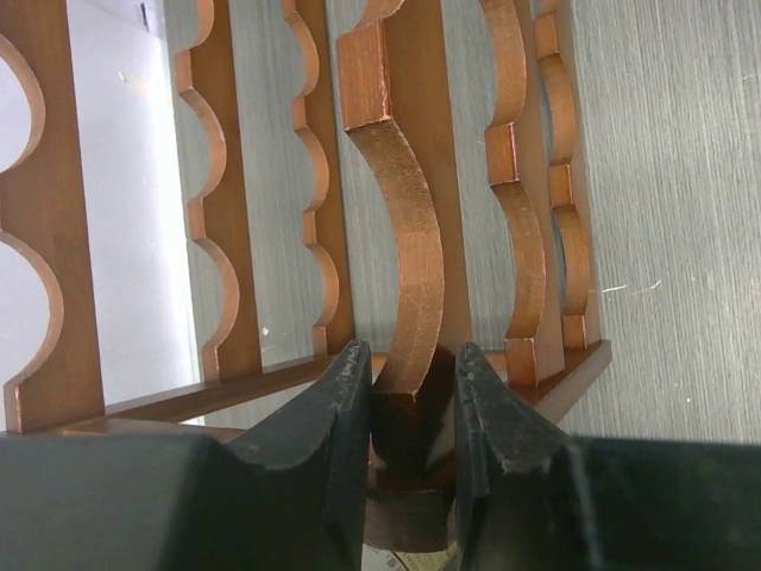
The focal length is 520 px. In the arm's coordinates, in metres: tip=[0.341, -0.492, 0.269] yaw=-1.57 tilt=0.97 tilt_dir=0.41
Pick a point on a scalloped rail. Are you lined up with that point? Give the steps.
Scalloped rail: at (33, 195)
Spot straight below the gripper: (520, 325)
Gap right in the image ~ -0.195 m
Gap up in the image ~ 0.060 m
Image right, in the arm's axes = (cos(yaw), sin(yaw)) = (cos(-1.57), sin(-1.57)) = (0.001, -1.000)
Image up, in the arm's axes = (-sin(yaw), cos(yaw)) = (1.000, 0.001)
Move = gap right * image right + gap up * image up = -0.195 * (0.001, -1.000) + 0.060 * (1.000, 0.001) = (0.060, 0.195) m
Target = tip + move = (0.341, -0.492) + (0.060, 0.195) = (0.401, -0.297) m
Distance to move = sqrt(0.060**2 + 0.195**2) = 0.204 m
Lined up (within 0.02 m)? 0.204 >= 0.02, so no
